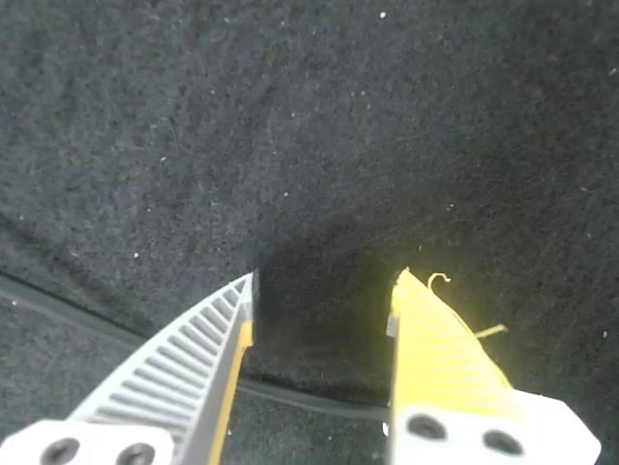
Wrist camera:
**Question:** What distance separates the spot at [612, 162] from the camera?
**Answer:** 4.8 in

**Question:** Estimate the camera's range to the spot at [124, 61].
**Answer:** 4.3 in

**Question:** Tell me the distance from the camera to the spot at [617, 303].
**Answer:** 5.2 in

**Question:** How far is it from the spot at [124, 61] over to the spot at [606, 227]?
**Answer:** 5.4 in

**Question:** So which is further, the spot at [606, 227] or the spot at [120, 448]?
**Answer:** The spot at [606, 227]

**Question:** Find the depth of the spot at [446, 47].
**Answer:** 4.4 in

**Question:** Checking: how far is the spot at [477, 96] from my camera right now?
**Answer:** 4.5 in

